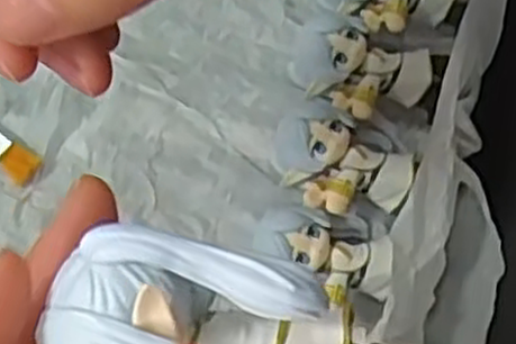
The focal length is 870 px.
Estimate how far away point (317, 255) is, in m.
0.292
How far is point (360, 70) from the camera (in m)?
0.314
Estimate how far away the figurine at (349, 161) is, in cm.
31.6
